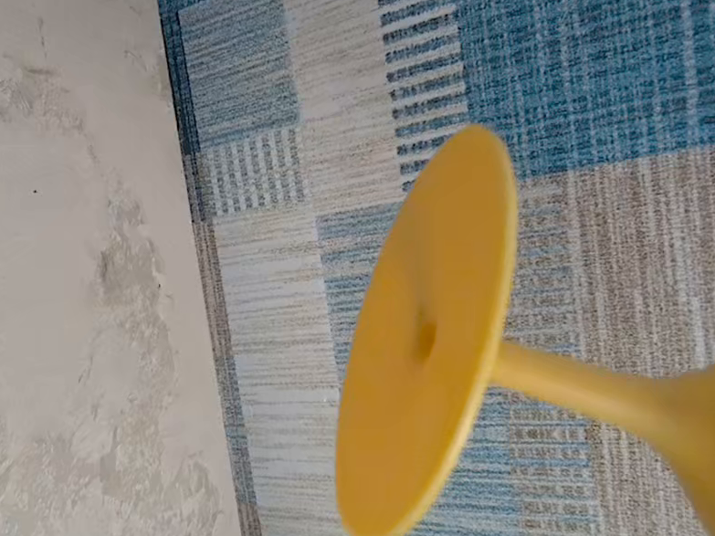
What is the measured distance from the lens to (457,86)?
0.554m

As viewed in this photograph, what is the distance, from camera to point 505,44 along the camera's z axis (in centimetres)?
54.2

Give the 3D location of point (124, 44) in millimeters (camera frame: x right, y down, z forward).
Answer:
(-193, -173, 483)

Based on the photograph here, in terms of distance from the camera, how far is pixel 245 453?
0.646 meters

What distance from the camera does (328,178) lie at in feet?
1.940

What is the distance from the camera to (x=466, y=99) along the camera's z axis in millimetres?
553

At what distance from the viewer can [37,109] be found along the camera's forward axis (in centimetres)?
37.6

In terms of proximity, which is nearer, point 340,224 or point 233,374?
point 340,224

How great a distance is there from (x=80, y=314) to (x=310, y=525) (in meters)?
0.358

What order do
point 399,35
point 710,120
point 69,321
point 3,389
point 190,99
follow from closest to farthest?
1. point 3,389
2. point 69,321
3. point 710,120
4. point 399,35
5. point 190,99

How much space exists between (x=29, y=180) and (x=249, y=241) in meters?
0.277

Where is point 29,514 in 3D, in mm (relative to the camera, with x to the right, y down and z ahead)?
(-196, 139, 328)

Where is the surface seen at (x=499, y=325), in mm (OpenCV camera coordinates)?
(19, 8, 95)

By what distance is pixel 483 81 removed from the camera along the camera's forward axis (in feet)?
1.799

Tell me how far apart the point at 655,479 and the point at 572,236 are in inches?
7.52

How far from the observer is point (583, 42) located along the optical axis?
1.734ft

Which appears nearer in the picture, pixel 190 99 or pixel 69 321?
pixel 69 321

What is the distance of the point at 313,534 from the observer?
2.091 ft

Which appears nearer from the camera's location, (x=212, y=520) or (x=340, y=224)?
(x=212, y=520)

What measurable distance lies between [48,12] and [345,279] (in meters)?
0.333

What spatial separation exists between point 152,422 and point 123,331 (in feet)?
0.245

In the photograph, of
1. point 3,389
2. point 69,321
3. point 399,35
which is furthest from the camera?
point 399,35

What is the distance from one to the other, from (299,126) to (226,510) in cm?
34.9
